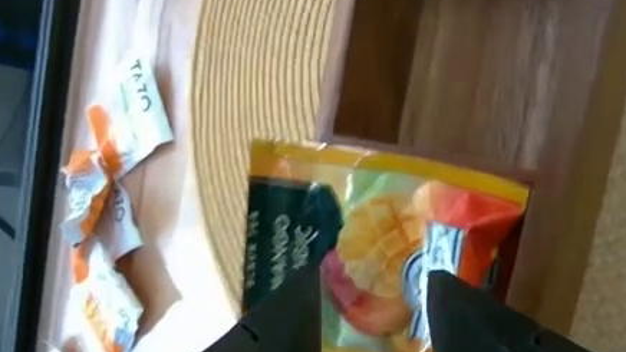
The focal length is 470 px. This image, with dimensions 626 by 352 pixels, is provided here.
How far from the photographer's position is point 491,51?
163mm

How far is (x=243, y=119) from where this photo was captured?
253 mm

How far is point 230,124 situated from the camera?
260 millimetres

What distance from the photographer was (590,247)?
0.460 feet

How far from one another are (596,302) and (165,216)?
24.2cm

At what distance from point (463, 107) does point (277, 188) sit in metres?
0.079

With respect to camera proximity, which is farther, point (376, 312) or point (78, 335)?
point (78, 335)

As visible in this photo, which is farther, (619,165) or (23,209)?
(23,209)

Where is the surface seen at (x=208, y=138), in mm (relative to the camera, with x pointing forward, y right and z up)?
(272, -59, 21)

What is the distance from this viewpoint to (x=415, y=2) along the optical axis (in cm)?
17.8

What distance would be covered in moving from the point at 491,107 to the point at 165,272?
223 millimetres

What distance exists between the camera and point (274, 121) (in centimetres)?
23.7

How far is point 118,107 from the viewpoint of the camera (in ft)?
1.078

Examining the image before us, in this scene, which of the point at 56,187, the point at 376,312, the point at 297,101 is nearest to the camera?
the point at 376,312

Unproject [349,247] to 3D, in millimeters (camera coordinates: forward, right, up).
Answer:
(120, 10, -19)

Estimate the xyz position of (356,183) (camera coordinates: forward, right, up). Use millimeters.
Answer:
(122, 12, -2)

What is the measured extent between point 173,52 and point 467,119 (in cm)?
20.5

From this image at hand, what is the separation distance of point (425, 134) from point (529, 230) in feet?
0.214

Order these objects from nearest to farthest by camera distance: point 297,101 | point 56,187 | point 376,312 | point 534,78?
point 376,312 < point 534,78 < point 297,101 < point 56,187

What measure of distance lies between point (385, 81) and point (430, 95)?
0.060 ft

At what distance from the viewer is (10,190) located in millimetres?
2972

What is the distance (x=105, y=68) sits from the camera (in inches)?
14.14

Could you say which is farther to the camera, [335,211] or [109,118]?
[109,118]
